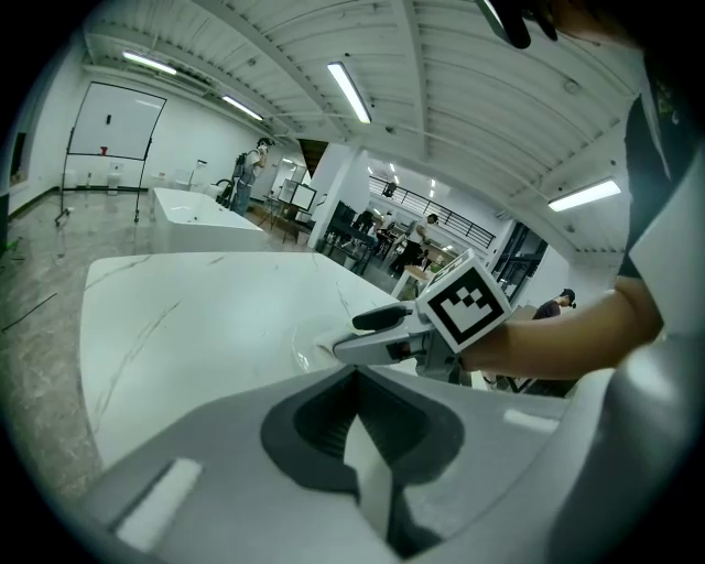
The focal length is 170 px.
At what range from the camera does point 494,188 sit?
2366mm

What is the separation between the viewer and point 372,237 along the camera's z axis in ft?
10.299

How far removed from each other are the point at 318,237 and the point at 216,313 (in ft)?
12.853

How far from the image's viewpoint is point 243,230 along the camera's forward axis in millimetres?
1156

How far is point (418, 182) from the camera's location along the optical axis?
4.315 metres

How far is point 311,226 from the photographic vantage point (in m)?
4.381

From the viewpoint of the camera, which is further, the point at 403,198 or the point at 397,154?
the point at 403,198

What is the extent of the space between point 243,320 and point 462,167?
3.917 m

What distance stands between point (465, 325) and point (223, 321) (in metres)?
0.285

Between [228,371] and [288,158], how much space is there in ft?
21.969

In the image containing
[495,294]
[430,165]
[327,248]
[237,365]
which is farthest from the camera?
[327,248]

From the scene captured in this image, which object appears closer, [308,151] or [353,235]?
[353,235]

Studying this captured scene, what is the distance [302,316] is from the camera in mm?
289

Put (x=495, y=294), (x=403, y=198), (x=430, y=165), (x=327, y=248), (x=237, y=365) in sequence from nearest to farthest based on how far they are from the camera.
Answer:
(x=495, y=294)
(x=237, y=365)
(x=430, y=165)
(x=327, y=248)
(x=403, y=198)

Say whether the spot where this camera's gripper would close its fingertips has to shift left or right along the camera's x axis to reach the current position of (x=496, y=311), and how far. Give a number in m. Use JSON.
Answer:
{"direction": "right", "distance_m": 0.121}

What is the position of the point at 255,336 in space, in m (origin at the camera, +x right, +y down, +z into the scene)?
(-0.132, 0.073, 0.198)

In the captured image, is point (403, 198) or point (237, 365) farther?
point (403, 198)

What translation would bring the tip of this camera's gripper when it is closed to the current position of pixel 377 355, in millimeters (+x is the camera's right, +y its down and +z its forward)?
(18, 28, 65)

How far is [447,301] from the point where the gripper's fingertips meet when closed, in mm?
89

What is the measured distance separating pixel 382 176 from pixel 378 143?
1.774 metres

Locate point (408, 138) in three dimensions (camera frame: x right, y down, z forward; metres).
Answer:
(1.029, -2.729, 2.485)

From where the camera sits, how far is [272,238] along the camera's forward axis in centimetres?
323.0

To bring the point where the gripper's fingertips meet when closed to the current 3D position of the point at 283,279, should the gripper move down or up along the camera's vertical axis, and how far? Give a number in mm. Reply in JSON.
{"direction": "up", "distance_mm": 60}

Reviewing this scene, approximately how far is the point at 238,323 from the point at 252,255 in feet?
0.863

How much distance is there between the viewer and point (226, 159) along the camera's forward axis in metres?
3.413

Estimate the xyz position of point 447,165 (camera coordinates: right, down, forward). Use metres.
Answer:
(1.828, -2.267, 2.593)

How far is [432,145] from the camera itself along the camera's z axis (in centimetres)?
238.1
